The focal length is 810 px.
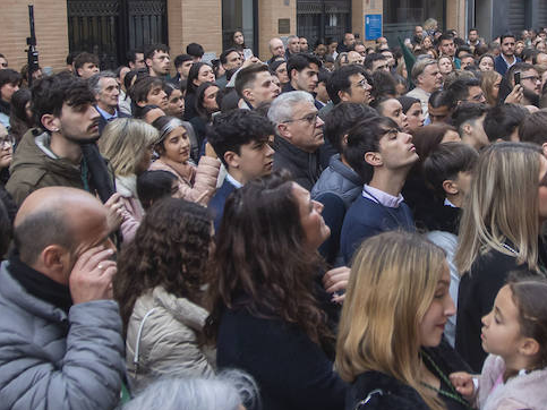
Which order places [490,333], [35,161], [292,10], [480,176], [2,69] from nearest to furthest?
[490,333], [480,176], [35,161], [2,69], [292,10]

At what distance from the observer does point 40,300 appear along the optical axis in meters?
2.41

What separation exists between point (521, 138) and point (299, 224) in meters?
2.24

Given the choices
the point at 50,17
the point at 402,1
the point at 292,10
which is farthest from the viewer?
the point at 402,1

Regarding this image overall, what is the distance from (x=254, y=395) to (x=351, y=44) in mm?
11243

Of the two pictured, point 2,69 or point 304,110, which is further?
point 2,69

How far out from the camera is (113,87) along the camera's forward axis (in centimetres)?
679

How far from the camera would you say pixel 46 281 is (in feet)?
7.95

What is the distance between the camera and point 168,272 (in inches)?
111

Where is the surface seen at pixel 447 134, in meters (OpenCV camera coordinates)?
(0.95, -0.39, 4.30)

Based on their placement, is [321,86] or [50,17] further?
[50,17]

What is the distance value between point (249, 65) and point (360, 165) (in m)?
3.12

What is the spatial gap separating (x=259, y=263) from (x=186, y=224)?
376 millimetres

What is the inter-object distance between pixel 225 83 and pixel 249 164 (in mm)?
5578

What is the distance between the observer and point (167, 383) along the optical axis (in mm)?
1936

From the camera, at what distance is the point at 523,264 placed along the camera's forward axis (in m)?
2.90

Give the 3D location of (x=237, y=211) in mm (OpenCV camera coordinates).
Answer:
(-110, 15, 2670)

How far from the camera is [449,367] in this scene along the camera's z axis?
2535 millimetres

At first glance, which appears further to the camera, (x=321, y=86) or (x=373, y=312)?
(x=321, y=86)

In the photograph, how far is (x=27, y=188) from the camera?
4610 millimetres

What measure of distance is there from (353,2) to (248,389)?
1530 centimetres

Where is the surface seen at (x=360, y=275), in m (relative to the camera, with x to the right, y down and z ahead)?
(0.26, 0.20, 2.36)

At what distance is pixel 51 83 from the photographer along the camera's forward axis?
5026mm
